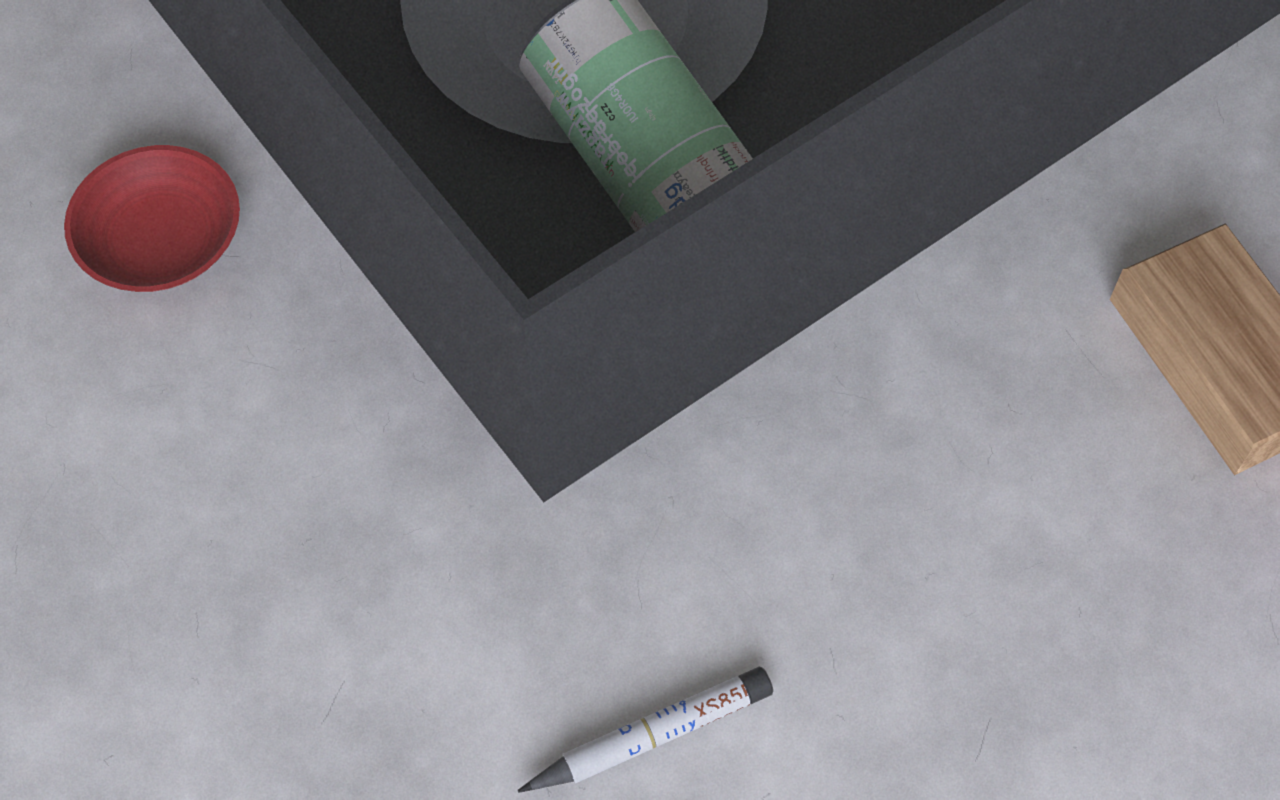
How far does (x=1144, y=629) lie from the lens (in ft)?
2.754

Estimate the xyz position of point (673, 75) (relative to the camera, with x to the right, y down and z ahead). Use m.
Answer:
(0.016, -0.153, 0.880)

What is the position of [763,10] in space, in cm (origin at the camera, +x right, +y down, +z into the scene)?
(6.4, -20.3, 97.4)

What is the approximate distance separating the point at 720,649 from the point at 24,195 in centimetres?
42.4

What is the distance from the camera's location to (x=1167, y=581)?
2.789ft

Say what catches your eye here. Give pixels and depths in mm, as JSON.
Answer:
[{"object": "bowl", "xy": [151, 218], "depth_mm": 935}, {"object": "can", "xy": [629, 106], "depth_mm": 871}]

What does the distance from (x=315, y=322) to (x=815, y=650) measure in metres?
0.291

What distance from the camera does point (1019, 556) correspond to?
0.856 metres

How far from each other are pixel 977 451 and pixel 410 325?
277 millimetres

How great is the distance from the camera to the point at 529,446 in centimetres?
82.8

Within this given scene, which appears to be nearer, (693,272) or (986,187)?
(693,272)

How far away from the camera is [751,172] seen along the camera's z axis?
2.456 feet

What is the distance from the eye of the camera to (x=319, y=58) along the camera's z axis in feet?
2.542

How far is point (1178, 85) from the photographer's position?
3.212 feet

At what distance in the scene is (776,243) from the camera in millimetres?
812

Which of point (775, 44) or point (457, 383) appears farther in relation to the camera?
point (775, 44)

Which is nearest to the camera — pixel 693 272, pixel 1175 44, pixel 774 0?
pixel 693 272

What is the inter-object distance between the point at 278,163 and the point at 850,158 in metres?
0.316
